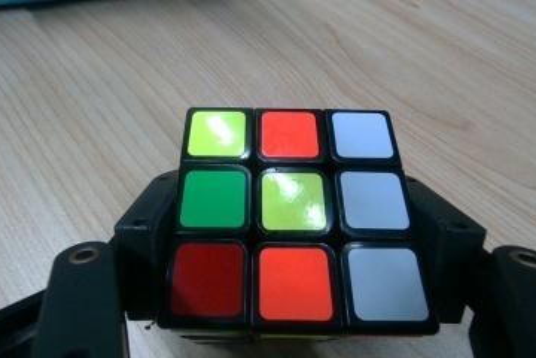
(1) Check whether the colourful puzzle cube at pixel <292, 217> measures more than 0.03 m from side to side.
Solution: Yes.
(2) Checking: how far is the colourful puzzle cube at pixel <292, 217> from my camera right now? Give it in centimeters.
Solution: 6 cm.
